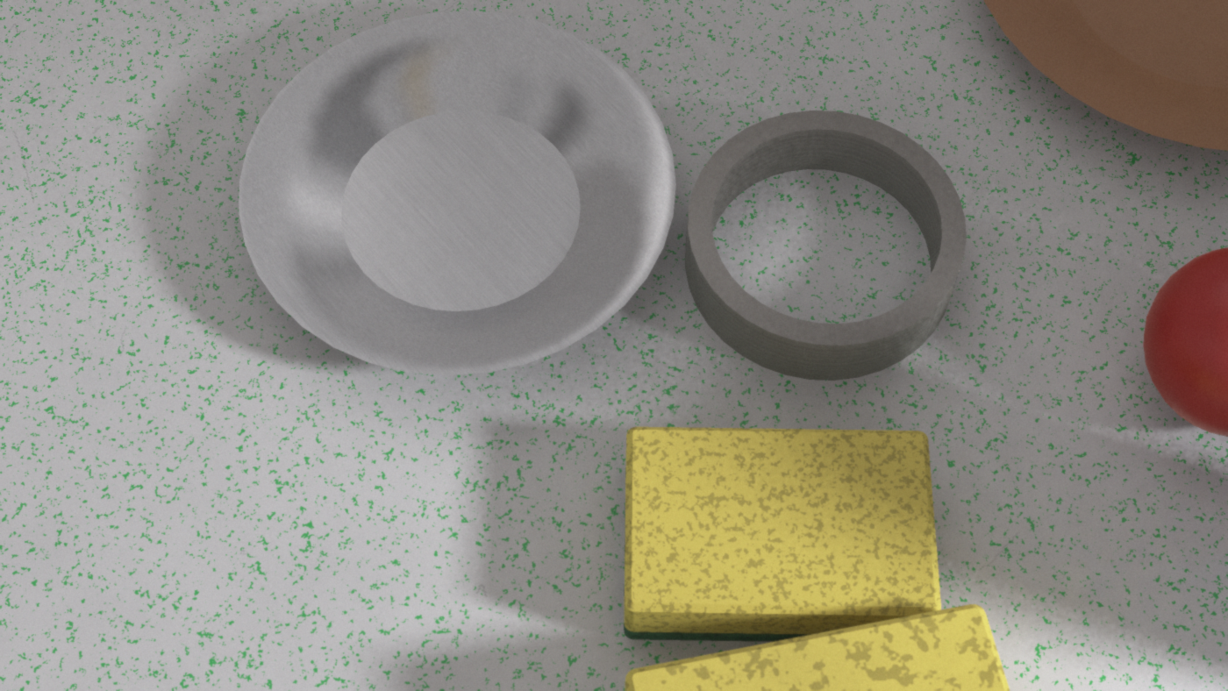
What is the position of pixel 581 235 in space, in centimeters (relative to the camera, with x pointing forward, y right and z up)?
(62.2, -1.1, 3.7)

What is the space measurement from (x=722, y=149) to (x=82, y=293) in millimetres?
221

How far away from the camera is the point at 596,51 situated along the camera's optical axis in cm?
64.1

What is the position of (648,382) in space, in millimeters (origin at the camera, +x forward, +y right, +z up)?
(600, 11, -12)

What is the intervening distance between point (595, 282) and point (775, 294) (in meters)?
0.063

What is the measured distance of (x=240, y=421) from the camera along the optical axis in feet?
1.945

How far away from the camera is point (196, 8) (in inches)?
26.56

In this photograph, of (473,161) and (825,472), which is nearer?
(825,472)

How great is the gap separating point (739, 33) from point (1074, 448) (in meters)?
0.197

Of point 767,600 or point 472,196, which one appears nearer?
point 767,600

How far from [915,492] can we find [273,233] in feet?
0.746

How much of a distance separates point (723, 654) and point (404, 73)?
0.249 metres

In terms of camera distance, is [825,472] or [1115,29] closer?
[825,472]

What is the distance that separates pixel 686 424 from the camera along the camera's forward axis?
59.3 centimetres

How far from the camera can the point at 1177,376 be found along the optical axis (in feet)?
1.840

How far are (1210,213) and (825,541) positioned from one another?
0.199m

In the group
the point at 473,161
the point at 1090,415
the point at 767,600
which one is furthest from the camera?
the point at 473,161

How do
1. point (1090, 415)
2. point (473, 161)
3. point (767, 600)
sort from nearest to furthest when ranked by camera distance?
point (767, 600) → point (1090, 415) → point (473, 161)

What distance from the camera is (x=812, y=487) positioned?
55.3cm

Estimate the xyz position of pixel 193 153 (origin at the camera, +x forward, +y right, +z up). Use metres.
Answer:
(0.643, -0.148, 0.068)

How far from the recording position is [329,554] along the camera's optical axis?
0.571 m

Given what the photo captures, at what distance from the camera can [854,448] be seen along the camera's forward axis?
0.559 meters

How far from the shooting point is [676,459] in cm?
55.7
